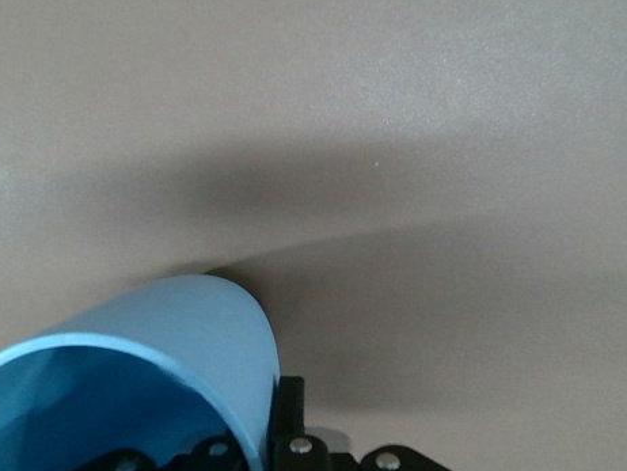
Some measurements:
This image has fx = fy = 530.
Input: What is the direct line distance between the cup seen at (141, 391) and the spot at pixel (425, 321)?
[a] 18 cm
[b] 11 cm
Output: [b] 11 cm
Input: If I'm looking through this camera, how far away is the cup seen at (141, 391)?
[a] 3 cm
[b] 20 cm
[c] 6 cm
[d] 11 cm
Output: [b] 20 cm
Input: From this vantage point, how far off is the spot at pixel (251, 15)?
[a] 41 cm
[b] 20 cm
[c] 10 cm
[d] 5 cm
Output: [b] 20 cm
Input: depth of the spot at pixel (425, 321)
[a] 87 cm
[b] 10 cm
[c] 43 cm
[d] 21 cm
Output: [d] 21 cm
